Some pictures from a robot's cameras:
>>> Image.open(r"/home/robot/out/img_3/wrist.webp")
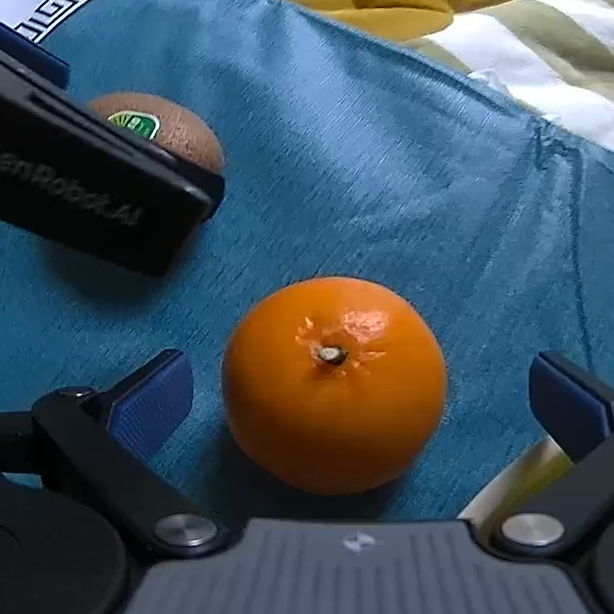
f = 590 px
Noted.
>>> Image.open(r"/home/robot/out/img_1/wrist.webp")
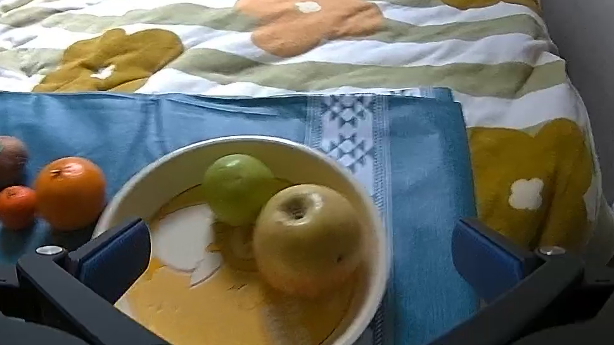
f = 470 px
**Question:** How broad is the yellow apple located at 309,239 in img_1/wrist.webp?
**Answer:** around 73 mm

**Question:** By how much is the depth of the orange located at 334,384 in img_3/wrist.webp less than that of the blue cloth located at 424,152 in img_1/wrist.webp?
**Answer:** 252 mm

